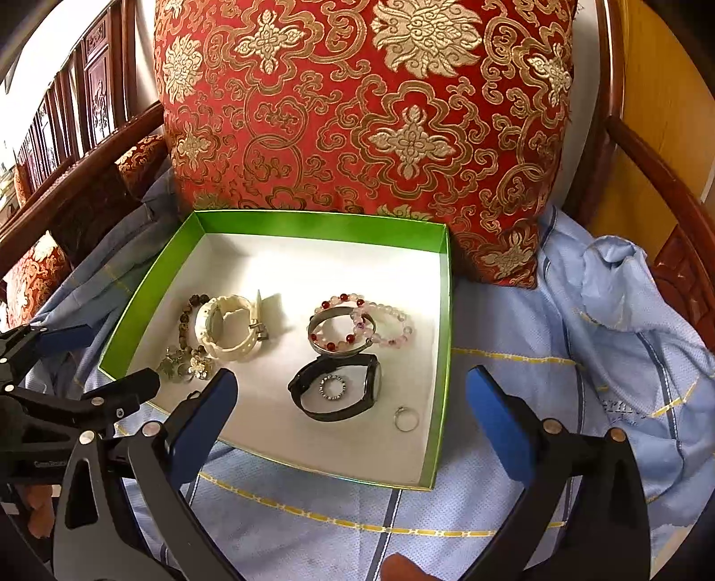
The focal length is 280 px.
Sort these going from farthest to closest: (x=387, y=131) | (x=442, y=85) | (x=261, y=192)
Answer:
1. (x=261, y=192)
2. (x=387, y=131)
3. (x=442, y=85)

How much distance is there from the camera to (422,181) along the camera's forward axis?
0.20 m

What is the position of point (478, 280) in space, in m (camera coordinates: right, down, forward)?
(0.131, -0.011, 0.267)

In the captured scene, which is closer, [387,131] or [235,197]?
[387,131]

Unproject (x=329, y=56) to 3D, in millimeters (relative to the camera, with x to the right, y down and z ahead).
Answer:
(-17, -167, 142)

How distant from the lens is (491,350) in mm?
229

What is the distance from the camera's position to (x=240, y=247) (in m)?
0.30

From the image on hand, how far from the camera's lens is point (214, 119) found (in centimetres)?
19.8

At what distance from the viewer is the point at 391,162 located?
0.19m

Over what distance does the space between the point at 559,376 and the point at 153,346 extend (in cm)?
40.3

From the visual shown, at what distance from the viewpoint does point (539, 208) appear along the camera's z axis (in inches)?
8.12

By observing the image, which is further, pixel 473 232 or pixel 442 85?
pixel 473 232

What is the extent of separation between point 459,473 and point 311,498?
11.5 centimetres

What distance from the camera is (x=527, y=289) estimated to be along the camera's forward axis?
0.876 ft

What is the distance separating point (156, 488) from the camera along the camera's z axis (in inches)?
1.58

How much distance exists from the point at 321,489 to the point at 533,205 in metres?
0.30

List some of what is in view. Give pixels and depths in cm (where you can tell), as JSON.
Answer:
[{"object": "red cushion", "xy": [366, 116], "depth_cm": 17.2}, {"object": "jewelry box", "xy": [439, 358]}, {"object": "light blue cloth", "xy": [513, 389]}]

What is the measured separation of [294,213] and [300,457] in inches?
8.39
